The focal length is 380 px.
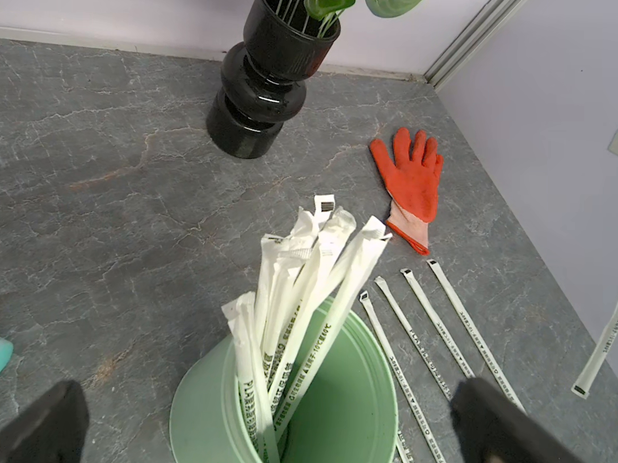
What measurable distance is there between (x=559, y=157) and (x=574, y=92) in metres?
0.102

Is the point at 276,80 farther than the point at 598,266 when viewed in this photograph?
No

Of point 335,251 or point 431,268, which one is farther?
point 431,268

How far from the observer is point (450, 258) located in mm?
585

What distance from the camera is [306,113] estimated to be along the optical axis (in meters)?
0.575

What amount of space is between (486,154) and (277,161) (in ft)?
1.580

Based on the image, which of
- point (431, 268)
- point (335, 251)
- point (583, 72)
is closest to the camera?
point (335, 251)

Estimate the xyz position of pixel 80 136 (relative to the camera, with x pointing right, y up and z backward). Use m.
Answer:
(-0.246, 0.096, -0.377)

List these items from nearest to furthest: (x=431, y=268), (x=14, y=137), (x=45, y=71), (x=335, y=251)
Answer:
(x=335, y=251), (x=14, y=137), (x=45, y=71), (x=431, y=268)

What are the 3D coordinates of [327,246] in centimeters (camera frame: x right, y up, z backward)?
(0.8, -0.6, -18.8)

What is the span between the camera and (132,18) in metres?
0.455

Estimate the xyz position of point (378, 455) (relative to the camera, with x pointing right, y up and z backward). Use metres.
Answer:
(0.034, -0.110, -0.223)

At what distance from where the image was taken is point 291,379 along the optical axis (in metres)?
0.270

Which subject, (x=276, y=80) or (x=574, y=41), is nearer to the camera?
(x=276, y=80)

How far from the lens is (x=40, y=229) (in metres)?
0.322

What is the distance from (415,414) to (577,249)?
440mm

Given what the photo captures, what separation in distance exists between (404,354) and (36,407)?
43.2 centimetres

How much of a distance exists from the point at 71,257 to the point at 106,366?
0.316 ft

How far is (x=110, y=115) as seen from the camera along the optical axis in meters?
0.404

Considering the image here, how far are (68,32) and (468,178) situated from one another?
2.165ft

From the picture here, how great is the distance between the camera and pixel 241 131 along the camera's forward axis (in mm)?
431

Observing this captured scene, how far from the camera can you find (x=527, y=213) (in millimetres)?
745

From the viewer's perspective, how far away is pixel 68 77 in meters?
0.398
